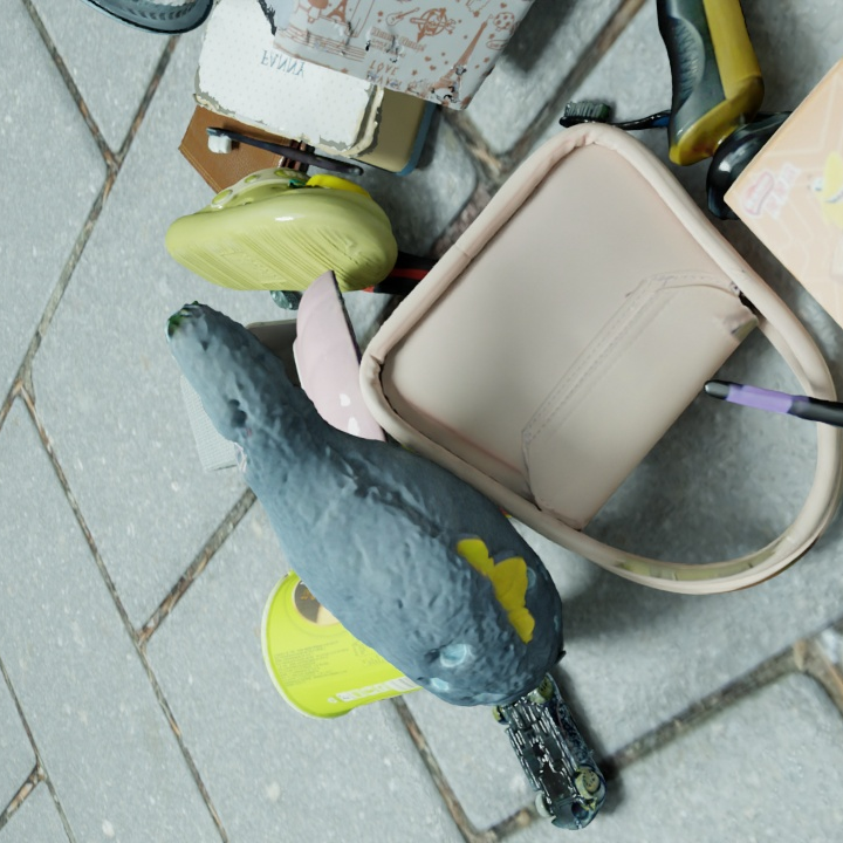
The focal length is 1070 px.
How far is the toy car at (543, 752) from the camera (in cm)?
68.1
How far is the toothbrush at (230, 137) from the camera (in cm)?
74.6
